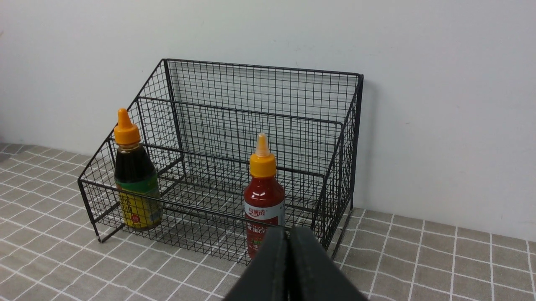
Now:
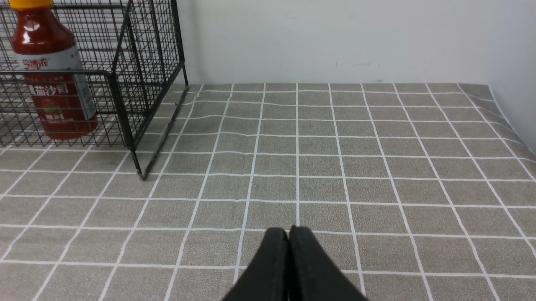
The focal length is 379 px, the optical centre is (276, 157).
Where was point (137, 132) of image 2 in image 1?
hidden
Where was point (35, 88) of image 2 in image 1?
[252, 226]
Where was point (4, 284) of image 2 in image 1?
out of view
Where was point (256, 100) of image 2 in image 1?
[414, 239]
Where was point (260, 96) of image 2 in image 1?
[417, 235]
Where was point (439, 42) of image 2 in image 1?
out of view
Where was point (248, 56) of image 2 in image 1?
[412, 195]
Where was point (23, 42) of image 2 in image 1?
[252, 196]
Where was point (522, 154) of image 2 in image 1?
out of view
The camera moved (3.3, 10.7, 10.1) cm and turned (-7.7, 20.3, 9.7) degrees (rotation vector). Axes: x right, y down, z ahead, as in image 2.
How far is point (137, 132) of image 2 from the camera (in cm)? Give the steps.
Match in image 1: hidden, so can't triangulate
Depth by eye ~ 39.3 cm
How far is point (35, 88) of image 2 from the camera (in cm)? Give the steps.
Match in image 1: (252, 226)
Lens distortion: small
Without the rotation = (252, 226) rotated by (7.7, -20.3, -9.7) degrees = (119, 193)
Shift in y = 193 - 88 = 105 px
Pixels from centre = 193 - 157 = 36 px
Depth = (focal length * move down - pixels from centre * move ahead) / shift = (379 * 10.7 - 36 * 10.1) / 105 = (4055.3 - 363.6) / 105 = 3691.7 / 105 = 35.2 cm
